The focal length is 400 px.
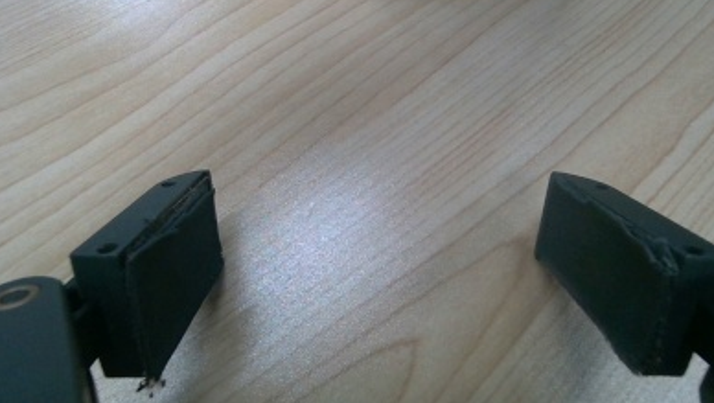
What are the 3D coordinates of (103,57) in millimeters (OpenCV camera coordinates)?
(-82, -46, 128)

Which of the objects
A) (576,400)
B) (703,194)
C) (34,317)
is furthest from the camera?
(703,194)

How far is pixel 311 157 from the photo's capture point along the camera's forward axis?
0.115 meters

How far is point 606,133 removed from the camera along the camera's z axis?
0.402 feet

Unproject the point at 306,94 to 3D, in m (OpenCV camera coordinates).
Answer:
(-0.016, -0.033, 0.124)

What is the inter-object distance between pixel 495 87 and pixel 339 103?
5.1 centimetres

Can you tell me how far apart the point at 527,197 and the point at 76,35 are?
6.00 inches

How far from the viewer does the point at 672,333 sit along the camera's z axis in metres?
0.064

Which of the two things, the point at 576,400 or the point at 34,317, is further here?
the point at 576,400

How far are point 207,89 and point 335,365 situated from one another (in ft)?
0.295

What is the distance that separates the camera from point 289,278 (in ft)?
0.331

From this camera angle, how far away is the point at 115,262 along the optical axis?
0.060 meters

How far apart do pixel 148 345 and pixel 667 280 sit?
0.274 ft

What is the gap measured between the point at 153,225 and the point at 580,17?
0.154 m

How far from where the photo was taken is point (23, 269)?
99mm

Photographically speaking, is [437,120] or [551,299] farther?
[437,120]

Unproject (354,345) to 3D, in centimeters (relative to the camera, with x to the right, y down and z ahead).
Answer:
(-0.1, 3.4, 9.5)

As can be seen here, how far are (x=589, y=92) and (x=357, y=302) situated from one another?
10.0 centimetres

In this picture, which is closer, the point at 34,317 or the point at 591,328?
the point at 34,317

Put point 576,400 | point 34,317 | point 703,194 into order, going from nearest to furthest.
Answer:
point 34,317 → point 576,400 → point 703,194

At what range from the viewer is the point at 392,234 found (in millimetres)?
107

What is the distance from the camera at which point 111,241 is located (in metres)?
0.064

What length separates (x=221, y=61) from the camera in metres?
0.128
